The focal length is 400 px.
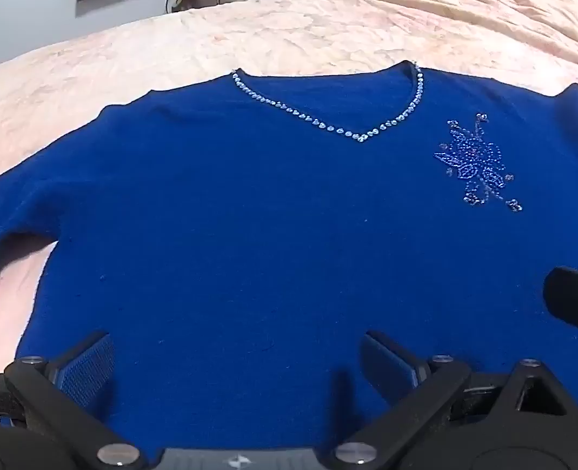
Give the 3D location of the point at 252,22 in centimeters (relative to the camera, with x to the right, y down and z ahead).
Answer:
(-4.6, -31.1, 53.4)

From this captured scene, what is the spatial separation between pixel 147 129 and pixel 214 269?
0.539 feet

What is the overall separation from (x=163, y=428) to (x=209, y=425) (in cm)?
2.1

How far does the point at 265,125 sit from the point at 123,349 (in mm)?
209

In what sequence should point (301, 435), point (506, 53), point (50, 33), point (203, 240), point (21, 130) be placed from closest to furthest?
point (301, 435) → point (203, 240) → point (21, 130) → point (506, 53) → point (50, 33)

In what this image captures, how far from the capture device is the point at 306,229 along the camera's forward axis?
9.40 inches

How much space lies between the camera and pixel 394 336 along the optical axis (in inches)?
7.35

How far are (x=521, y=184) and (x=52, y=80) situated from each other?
21.68 inches

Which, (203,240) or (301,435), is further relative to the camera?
(203,240)

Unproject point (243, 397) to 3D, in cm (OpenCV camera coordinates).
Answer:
(-1.9, 7.1, 16.6)

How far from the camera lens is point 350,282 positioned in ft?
0.692

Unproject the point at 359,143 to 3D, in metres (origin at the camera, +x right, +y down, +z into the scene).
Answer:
(0.054, -0.069, 0.298)

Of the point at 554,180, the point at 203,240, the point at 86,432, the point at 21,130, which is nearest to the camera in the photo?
the point at 86,432

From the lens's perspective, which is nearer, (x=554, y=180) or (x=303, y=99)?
(x=554, y=180)

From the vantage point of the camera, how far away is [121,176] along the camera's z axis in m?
0.272

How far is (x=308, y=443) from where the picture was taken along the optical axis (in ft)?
0.490

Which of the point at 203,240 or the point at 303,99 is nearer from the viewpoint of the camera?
the point at 203,240

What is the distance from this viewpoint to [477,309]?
19.4cm

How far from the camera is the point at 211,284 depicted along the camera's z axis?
8.38 inches

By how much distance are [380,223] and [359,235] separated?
1.7 cm

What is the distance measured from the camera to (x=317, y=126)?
31.6cm

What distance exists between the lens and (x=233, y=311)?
0.659ft

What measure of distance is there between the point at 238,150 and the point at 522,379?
25.1 cm
